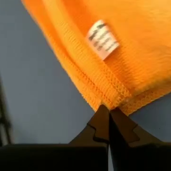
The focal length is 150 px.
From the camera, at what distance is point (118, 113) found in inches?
3.45

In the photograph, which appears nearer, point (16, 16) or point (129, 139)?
point (129, 139)

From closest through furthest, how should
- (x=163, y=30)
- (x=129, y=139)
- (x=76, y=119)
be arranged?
(x=129, y=139)
(x=163, y=30)
(x=76, y=119)

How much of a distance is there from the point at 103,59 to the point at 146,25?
3.4cm

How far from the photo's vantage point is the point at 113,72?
0.104m

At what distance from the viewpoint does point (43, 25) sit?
0.130m

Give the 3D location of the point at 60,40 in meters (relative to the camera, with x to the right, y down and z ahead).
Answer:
(-0.019, -0.035, 0.120)

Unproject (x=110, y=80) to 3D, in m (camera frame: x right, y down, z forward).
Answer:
(0.017, -0.004, 0.100)

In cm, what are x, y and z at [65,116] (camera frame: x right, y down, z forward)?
(-1.7, 2.6, 13.2)

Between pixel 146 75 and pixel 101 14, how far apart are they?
0.177ft

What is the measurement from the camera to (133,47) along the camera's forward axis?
100 mm

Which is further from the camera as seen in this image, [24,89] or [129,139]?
[24,89]

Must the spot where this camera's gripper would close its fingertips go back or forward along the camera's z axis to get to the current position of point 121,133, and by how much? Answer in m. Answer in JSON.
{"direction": "back", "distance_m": 0.041}

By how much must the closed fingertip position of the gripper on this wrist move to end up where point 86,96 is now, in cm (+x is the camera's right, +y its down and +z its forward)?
(-1.4, -1.1, 0.4)

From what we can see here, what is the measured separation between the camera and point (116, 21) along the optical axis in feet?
0.342

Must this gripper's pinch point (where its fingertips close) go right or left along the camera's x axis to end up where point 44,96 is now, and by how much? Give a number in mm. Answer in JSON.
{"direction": "left", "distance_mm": 52}

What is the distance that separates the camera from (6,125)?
0.519 feet

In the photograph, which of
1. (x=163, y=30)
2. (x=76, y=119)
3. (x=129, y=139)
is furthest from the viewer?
(x=76, y=119)

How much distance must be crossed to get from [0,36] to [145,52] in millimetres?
155

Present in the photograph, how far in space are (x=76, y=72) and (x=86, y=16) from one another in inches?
1.66

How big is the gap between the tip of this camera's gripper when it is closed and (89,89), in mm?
20

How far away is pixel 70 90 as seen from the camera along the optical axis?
13.1cm

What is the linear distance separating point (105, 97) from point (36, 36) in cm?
9.6

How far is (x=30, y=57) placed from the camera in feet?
0.502

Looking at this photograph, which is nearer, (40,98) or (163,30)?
(163,30)

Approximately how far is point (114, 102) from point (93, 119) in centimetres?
2.5

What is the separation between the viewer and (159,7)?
0.305 feet
